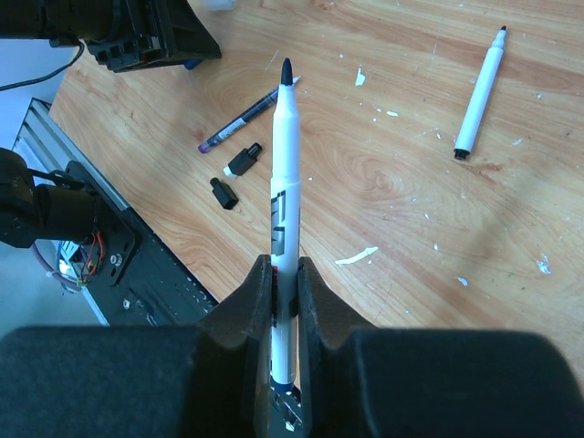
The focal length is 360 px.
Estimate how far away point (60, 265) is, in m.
0.48
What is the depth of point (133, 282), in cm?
38.8
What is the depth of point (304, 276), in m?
0.12
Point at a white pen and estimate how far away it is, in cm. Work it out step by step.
Position in the image: (465, 140)
Edge pixels: (459, 158), (503, 25)
Apparent size = sqrt((503 - 459)^2 + (158 - 25)^2) = 140 px
True size: about 8.7 cm
Depth = focal length * true size / apparent size = 360 * 8.7 / 140 = 22.4 cm
